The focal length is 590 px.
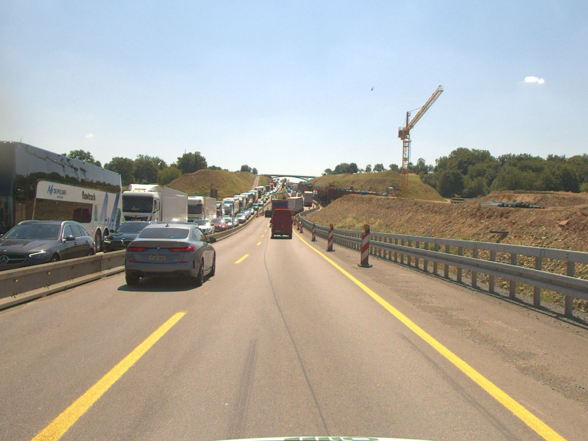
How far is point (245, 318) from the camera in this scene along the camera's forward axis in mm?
9534

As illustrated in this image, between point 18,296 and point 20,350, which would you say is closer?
point 20,350

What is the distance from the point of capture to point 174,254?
12584 millimetres

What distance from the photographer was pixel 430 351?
7.23m

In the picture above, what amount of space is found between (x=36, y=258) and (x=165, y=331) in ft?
24.5

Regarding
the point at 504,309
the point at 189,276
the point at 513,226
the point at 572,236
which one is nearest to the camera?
the point at 504,309

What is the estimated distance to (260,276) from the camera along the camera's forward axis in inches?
682

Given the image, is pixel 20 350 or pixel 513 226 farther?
pixel 513 226

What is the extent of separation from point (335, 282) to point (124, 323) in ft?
25.3

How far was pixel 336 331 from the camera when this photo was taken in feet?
28.3

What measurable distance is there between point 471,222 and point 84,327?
34.5 metres

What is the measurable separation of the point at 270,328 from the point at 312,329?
62 cm

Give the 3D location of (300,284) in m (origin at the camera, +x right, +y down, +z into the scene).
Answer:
(0.15, 1.55, 15.04)

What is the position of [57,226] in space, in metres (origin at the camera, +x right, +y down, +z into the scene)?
(-6.46, 0.15, 16.27)

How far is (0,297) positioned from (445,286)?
34.3 feet

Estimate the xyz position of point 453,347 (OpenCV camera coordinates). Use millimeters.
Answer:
(2034, 1541, 7539)

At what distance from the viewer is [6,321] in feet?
29.8

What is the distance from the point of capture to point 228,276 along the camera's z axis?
1702 centimetres

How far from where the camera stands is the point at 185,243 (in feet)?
42.5

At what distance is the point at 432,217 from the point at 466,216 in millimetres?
8515

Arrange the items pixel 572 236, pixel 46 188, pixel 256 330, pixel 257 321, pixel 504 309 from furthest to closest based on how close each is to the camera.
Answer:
pixel 572 236
pixel 46 188
pixel 504 309
pixel 257 321
pixel 256 330

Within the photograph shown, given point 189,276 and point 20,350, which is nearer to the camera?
point 20,350

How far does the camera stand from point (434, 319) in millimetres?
9850
